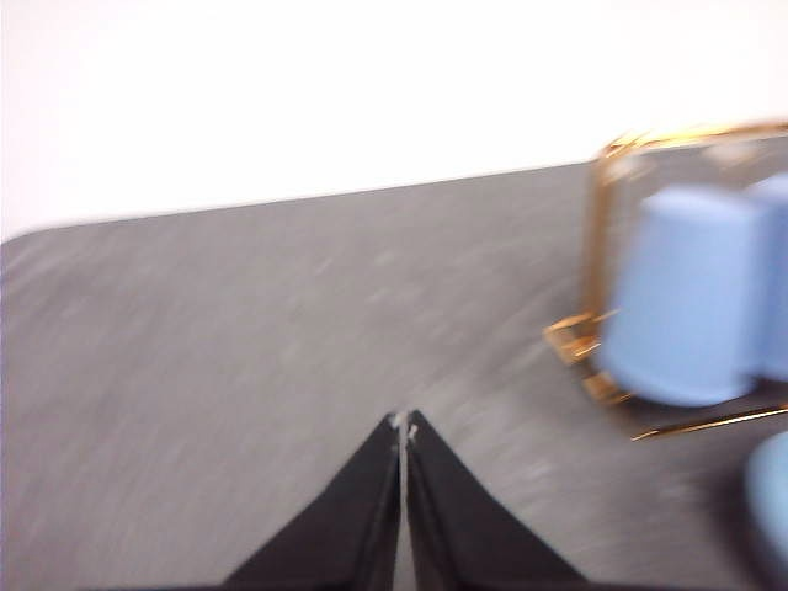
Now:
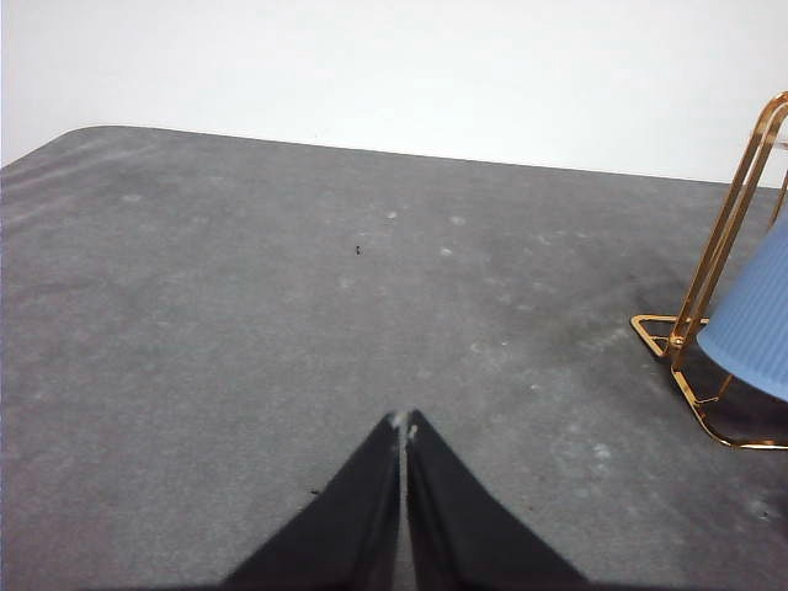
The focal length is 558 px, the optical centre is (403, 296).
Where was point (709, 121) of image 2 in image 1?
[593, 109]
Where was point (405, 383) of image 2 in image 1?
[360, 443]
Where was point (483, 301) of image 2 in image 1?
[417, 340]
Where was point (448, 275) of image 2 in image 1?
[383, 321]
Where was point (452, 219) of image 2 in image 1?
[378, 259]
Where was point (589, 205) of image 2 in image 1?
[500, 213]
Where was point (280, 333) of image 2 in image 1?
[239, 421]
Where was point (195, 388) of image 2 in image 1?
[172, 498]
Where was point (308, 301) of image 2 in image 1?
[259, 380]
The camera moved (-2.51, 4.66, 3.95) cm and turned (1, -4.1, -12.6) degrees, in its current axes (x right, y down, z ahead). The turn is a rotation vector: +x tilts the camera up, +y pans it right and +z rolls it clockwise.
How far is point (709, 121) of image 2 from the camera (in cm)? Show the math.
In image 1: (593, 109)
Lens distortion: small
With the camera's turn undone = (593, 109) rotated by (-1, 4.1, 12.6) degrees = (674, 166)
Shift in y = 166 - 121 = 45 px
Pixels from centre = 166 - 296 = -130 px
Depth = (focal length × move down - pixels from centre × move ahead) / shift = (558 × 4.66 - (-130) × 3.95) / 45 = (2600.28 - (-513.5)) / 45 = 3113.78 / 45 = 69.2 cm
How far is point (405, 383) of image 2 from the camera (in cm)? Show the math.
In image 1: (360, 443)
Lens distortion: small
With the camera's turn undone = (360, 443) rotated by (-1, 4.1, 12.6) degrees = (368, 444)
Shift in y = 444 - 383 = 61 px
Pixels from centre = 444 - 296 = 148 px
Depth = (focal length × move down - pixels from centre × move ahead) / shift = (558 × 4.66 - 148 × 3.95) / 61 = (2600.28 - 584.6) / 61 = 2015.68 / 61 = 33.0 cm
